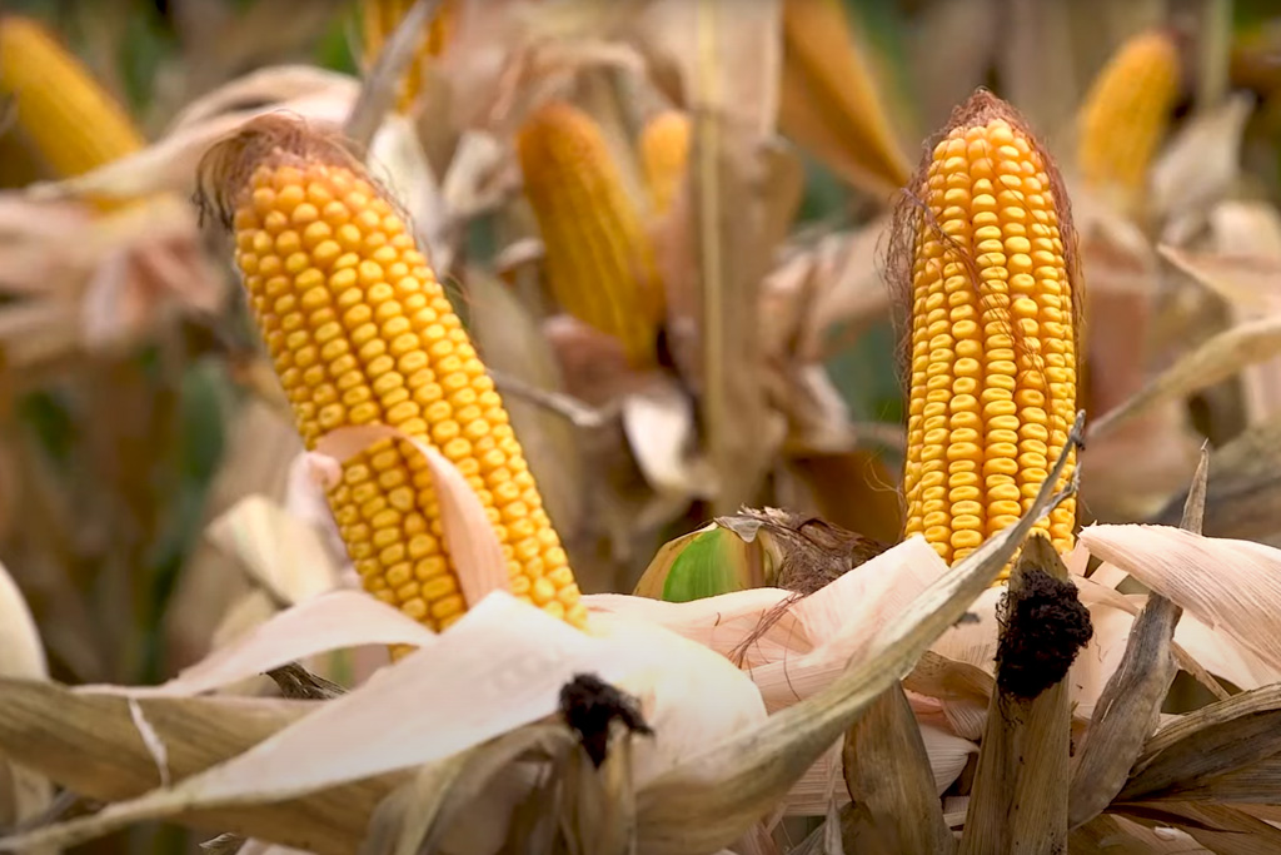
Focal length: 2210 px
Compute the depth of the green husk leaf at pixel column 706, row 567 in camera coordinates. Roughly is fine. 717 mm
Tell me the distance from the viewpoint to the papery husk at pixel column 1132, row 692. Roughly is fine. 653 mm
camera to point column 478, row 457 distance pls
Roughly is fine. 690 mm
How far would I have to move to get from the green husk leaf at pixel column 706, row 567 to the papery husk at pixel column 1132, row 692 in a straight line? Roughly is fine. 144 mm
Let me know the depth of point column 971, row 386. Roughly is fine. 717 mm
